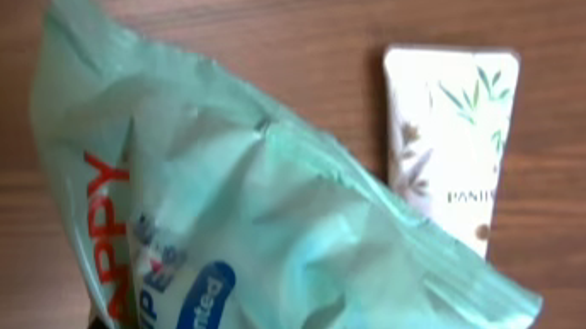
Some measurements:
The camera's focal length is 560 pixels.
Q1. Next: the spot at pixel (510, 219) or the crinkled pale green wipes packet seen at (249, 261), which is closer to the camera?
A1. the crinkled pale green wipes packet seen at (249, 261)

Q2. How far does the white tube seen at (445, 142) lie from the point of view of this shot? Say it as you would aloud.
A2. twenty-seven centimetres

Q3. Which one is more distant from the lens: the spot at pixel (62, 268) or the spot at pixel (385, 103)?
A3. the spot at pixel (385, 103)

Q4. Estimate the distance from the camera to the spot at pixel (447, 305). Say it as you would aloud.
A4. eight centimetres

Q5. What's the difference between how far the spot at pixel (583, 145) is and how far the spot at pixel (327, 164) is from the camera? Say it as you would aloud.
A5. twenty-six centimetres

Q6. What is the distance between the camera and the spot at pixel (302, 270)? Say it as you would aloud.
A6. seven centimetres

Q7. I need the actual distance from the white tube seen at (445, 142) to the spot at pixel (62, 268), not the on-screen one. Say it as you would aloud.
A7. nineteen centimetres

